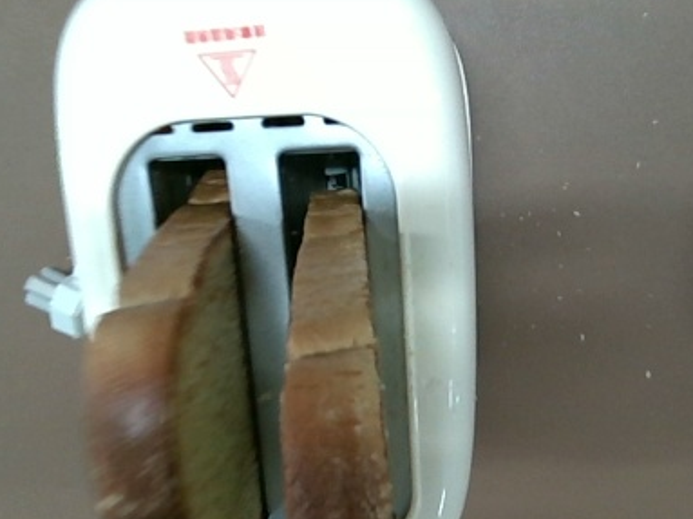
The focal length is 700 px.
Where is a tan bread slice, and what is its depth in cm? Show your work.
Position in the image: (333, 434)
Opposite edges: (283, 398), (379, 392)
Span in pixels = √((379 − 283)² + (398 − 392)²) = 96 px
Real span ≈ 1.7 cm
Distance = focal length × real span ÷ span in pixels = 700 × 1.7 ÷ 96 = 12.4 cm
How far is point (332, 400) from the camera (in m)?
0.12
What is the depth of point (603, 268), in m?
0.37
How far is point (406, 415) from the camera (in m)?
0.23
